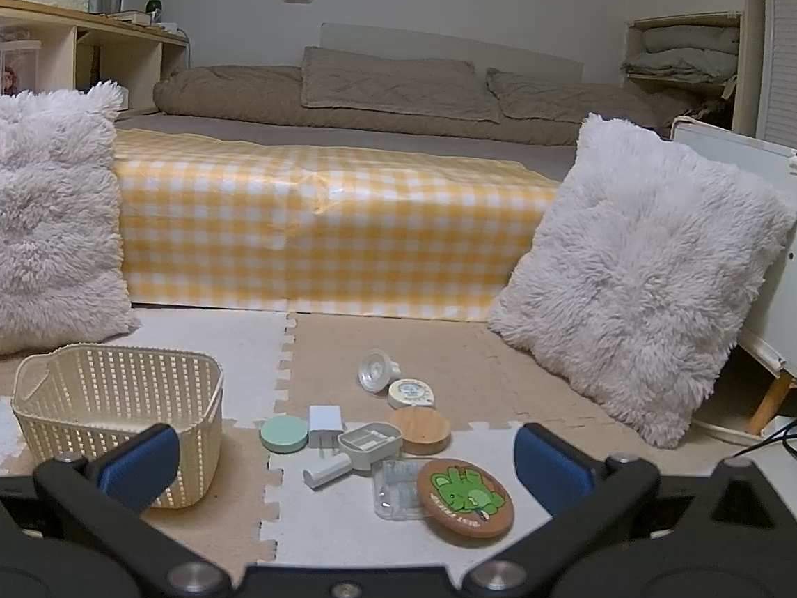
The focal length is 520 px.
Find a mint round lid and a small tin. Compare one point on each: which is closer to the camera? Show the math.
Mint round lid: at (285, 434), depth ≈ 52.4 cm
Small tin: at (411, 392), depth ≈ 60.4 cm
Compare the depths: 52.4 < 60.4
Closer: mint round lid
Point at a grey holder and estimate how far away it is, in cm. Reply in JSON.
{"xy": [372, 440], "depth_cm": 52.5}
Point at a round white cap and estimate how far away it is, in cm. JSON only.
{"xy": [376, 370], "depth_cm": 63.5}
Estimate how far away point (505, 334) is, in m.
0.757
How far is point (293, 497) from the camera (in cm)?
45.9
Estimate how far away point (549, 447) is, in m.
0.111
